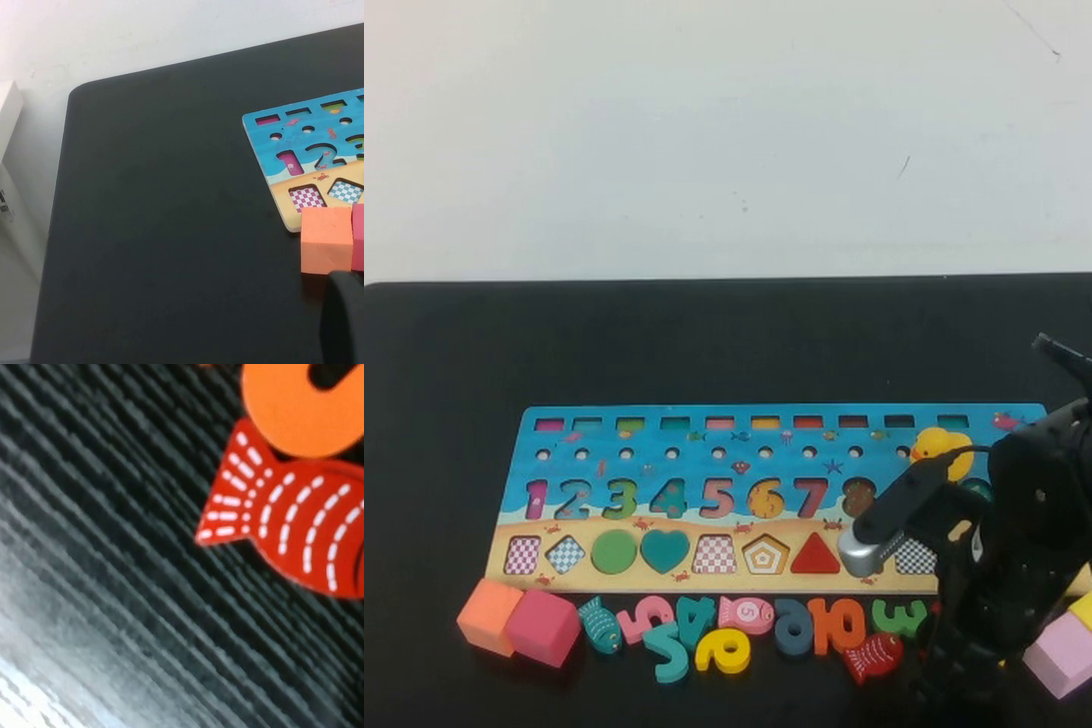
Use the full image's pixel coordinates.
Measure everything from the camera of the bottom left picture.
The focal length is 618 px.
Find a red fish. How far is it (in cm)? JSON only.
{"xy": [323, 522], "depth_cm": 10.6}
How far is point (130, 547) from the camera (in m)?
0.120
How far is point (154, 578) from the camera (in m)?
0.122
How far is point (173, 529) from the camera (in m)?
0.119
